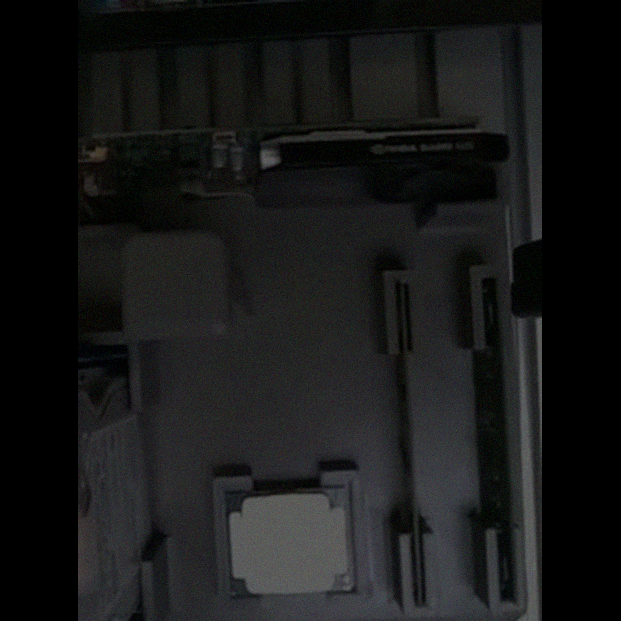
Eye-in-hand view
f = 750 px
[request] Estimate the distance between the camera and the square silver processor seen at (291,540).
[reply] 12.7 in
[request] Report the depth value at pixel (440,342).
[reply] 13.4 in
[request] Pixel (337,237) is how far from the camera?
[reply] 13.4 in
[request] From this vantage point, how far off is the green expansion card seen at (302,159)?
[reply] 10.6 in
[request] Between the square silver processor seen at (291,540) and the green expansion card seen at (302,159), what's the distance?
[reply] 6.4 in
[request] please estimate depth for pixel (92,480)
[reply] 9.4 in
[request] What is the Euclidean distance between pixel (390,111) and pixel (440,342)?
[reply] 4.2 in
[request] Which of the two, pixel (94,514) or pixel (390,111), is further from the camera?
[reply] pixel (390,111)
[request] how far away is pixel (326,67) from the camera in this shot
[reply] 13.8 in
